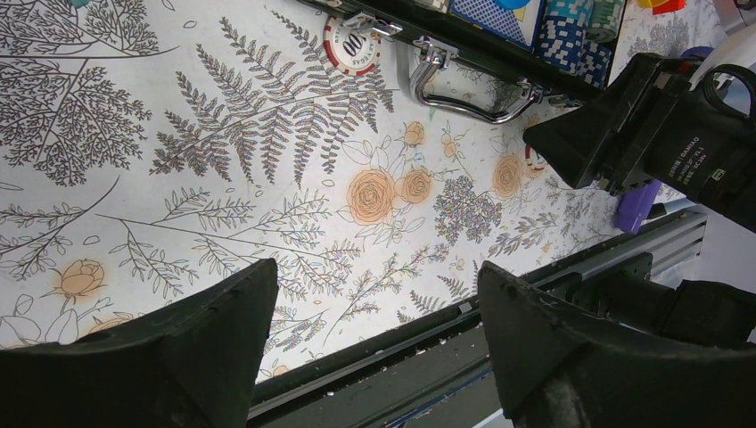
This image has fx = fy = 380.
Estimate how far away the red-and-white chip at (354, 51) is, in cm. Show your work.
Actual size ≈ 3.8 cm
Edge pixels: (324, 37), (376, 62)
Size in the image = √((376 − 324)² + (62 − 37)²) = 58 px
Distance = focal length × actual size / size in the image = 380 × 3.8 / 58 = 24.9 cm
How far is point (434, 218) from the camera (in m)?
0.315
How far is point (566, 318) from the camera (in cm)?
8.7
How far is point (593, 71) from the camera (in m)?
0.318
